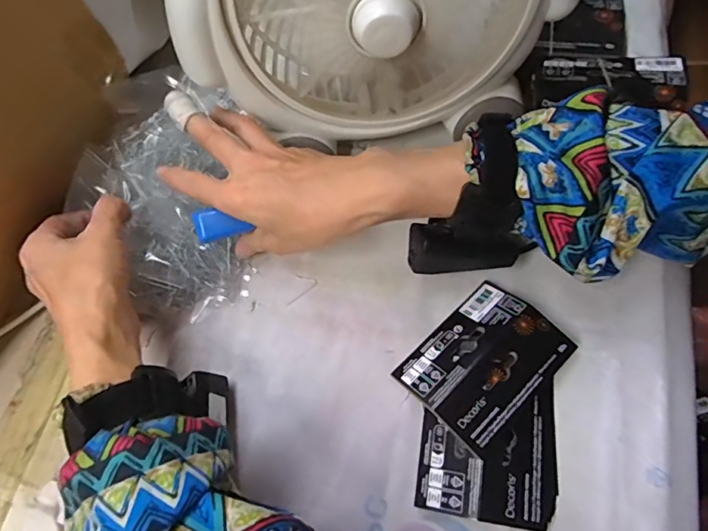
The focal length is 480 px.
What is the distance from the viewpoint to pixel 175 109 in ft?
1.115

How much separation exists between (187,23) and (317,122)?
0.108 meters

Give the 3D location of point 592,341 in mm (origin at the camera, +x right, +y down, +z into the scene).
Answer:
(165, 53, 330)

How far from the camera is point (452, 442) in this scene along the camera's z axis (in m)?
0.307

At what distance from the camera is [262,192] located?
0.979 feet

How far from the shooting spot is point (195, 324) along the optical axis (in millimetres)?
357

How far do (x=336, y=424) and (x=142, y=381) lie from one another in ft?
0.426

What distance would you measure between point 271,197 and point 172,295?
0.126 m

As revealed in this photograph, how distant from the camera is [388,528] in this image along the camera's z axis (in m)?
0.302

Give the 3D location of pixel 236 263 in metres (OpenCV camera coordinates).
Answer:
(-0.091, -0.001, 0.371)

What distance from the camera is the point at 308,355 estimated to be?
0.343m

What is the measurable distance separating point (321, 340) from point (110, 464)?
16.1 cm

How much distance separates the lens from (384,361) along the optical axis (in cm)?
33.9

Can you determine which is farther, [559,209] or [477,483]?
[477,483]

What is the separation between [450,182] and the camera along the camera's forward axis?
0.271 m

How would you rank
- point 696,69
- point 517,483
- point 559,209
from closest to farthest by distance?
point 559,209 → point 517,483 → point 696,69

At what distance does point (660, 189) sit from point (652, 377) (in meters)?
0.136

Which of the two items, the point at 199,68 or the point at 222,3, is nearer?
the point at 222,3

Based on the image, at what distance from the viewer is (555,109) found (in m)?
0.264

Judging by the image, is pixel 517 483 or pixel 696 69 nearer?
pixel 517 483

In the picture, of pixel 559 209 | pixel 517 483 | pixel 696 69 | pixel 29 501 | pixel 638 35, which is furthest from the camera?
pixel 696 69

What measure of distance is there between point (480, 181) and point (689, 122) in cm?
11.1

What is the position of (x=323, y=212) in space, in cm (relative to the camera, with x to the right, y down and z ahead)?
(-1.8, -3.2, 28.6)
